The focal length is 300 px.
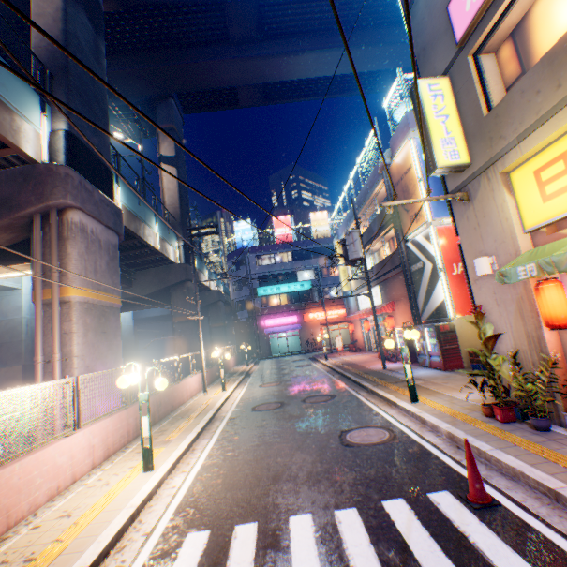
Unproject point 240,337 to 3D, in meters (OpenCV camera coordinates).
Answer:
(-6.28, 7.95, 43.45)

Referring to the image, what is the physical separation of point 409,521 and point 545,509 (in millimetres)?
1774

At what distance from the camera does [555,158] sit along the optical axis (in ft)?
18.2

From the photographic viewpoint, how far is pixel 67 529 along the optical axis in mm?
4645

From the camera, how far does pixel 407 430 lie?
745 cm

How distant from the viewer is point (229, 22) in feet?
72.8

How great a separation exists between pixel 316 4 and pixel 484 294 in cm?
2529

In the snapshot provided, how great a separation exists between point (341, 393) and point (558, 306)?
8.65 meters

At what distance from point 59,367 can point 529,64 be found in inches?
564

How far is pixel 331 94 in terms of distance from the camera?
31.0 metres

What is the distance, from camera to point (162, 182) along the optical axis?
2640 cm

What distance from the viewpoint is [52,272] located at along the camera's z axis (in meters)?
9.67

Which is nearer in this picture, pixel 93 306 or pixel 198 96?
pixel 93 306

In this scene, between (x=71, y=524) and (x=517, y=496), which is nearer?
(x=517, y=496)

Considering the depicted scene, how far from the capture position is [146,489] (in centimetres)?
569

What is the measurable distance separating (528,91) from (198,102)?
30708 mm

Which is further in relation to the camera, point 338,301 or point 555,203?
point 338,301

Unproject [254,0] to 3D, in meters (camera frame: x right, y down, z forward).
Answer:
(-2.02, -19.59, 21.00)

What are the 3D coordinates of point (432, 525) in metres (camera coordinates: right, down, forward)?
(1.98, 3.22, 3.97)

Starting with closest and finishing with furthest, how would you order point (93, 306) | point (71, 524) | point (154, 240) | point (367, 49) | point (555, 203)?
point (71, 524)
point (555, 203)
point (93, 306)
point (154, 240)
point (367, 49)

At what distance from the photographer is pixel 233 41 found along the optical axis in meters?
23.6

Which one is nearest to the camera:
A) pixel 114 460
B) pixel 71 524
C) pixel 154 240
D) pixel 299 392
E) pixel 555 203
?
pixel 71 524

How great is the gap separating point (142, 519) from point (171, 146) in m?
27.4
